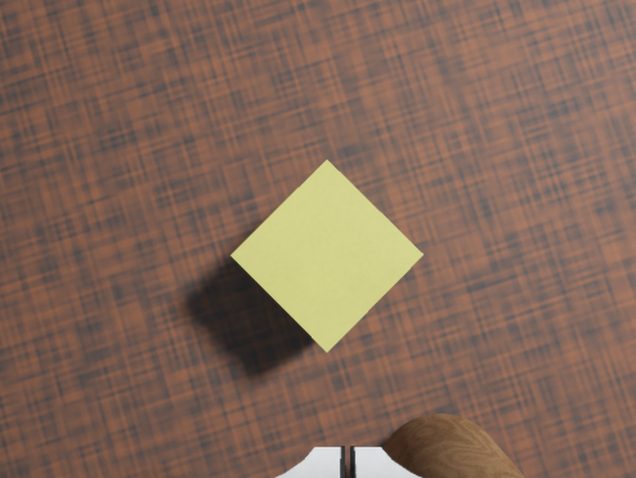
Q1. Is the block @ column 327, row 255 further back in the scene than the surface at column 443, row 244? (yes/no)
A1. no

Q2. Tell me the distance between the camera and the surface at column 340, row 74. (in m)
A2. 0.206 m

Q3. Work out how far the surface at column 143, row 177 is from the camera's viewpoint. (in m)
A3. 0.208 m

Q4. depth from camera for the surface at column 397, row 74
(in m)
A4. 0.204 m

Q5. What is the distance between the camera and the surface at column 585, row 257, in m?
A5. 0.196 m

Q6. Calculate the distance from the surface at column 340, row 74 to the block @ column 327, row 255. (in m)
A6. 0.090 m

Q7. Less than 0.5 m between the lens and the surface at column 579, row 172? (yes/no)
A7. yes

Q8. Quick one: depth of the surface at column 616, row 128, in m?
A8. 0.198 m

